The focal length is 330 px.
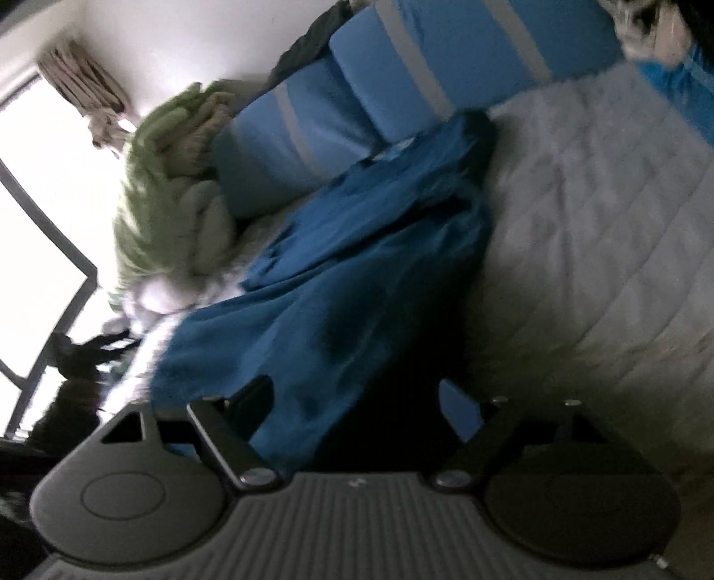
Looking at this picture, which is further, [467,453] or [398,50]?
[398,50]

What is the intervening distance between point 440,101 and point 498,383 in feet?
1.919

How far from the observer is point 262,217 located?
102.0 centimetres

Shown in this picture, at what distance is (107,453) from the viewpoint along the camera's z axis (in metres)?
0.052

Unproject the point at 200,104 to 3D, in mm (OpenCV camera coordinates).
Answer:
(-591, -754, 1019)

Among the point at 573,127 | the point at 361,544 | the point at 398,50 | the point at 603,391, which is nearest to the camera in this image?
the point at 361,544

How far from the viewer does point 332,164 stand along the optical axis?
2.632 feet

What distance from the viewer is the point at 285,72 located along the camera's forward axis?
71.6cm

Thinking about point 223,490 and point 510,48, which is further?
point 510,48

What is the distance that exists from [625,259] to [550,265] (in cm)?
6.7

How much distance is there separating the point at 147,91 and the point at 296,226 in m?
1.442

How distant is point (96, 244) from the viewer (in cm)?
136.4

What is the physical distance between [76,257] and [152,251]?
100.7 cm

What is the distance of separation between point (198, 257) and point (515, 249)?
0.930 meters

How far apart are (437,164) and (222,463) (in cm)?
42.5

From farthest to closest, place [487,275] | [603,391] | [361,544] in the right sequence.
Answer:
[487,275] > [603,391] > [361,544]

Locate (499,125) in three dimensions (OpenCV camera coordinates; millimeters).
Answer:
(239, -287, 454)

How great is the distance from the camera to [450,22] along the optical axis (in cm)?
43.9

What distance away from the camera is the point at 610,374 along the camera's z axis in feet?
0.521

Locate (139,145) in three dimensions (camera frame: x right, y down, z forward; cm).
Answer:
(-69.2, -49.6, 81.9)

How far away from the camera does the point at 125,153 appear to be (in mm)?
824

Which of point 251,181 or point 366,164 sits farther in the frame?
point 251,181

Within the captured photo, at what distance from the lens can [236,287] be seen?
2.543 feet
